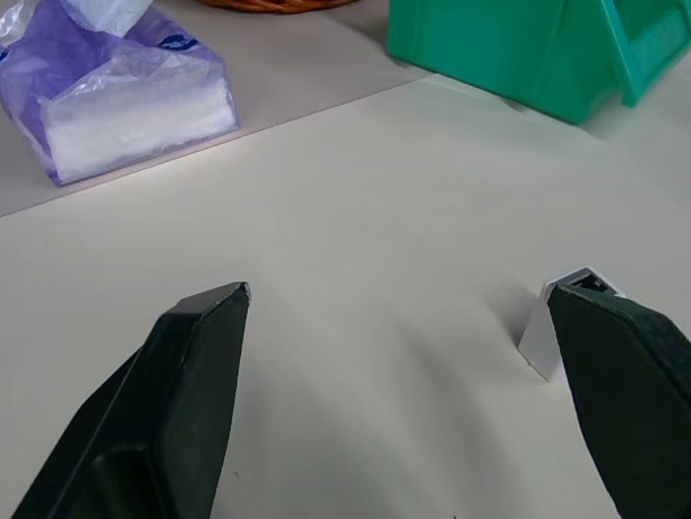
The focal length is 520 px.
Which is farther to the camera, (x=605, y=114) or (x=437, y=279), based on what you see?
(x=605, y=114)

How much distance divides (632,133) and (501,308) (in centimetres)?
15.0

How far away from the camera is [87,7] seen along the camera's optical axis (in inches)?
9.54

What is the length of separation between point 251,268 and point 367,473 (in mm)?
93

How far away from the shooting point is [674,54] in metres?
0.285

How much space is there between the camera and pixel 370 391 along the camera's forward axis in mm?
162

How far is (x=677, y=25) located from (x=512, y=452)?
28.4 cm

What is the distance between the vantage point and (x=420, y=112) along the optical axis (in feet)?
0.936

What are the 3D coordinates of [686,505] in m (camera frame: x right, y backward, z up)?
(0.043, -0.063, -0.031)

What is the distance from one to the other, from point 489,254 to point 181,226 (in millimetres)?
129

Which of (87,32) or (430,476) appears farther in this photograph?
(87,32)

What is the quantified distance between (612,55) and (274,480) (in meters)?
0.243

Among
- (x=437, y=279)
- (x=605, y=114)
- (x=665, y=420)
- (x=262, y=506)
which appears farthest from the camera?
(x=605, y=114)

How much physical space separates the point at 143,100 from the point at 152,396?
204mm

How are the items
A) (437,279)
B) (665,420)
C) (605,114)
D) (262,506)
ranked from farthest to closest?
(605,114) → (437,279) → (262,506) → (665,420)

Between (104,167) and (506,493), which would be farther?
(104,167)

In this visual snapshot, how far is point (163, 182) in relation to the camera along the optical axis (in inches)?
9.56

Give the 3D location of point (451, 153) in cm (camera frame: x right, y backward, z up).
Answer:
(5.2, -25.5, 5.2)

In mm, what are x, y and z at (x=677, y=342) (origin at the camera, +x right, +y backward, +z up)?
(47, -71, -12)

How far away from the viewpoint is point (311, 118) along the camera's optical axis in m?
0.282

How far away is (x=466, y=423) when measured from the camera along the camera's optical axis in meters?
0.154

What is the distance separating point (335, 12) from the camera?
1.264 ft

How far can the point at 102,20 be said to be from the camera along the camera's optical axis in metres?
0.246
